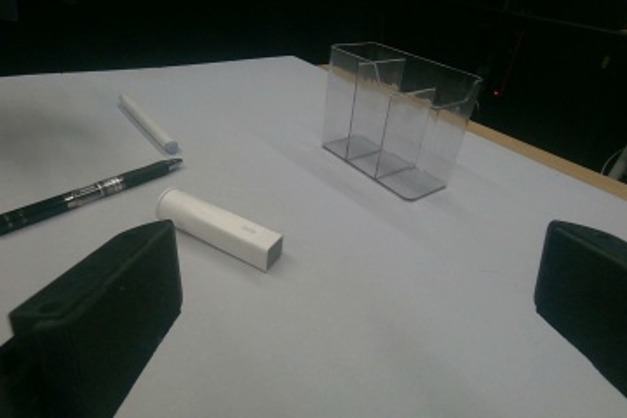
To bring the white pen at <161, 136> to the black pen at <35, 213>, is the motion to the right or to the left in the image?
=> left
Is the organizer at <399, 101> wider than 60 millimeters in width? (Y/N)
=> Y
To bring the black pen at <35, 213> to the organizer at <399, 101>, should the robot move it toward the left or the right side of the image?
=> right
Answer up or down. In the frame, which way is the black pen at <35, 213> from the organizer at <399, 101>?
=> down
